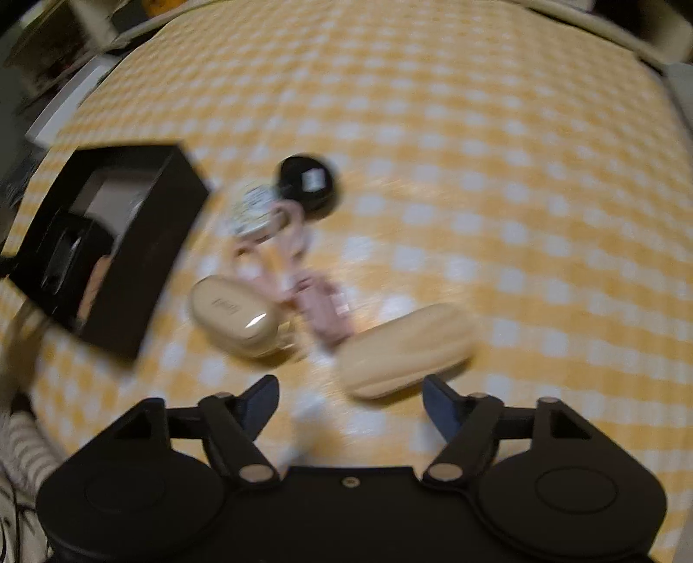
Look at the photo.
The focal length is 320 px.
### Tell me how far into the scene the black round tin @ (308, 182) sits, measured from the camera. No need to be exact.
9 in

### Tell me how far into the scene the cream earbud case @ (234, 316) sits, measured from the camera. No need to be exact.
8 in

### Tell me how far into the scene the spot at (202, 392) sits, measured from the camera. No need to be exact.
9 in

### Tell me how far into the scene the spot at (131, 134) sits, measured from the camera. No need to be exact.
13 in

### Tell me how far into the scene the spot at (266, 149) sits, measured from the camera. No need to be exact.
11 in

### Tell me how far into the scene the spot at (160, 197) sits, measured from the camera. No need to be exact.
9 in

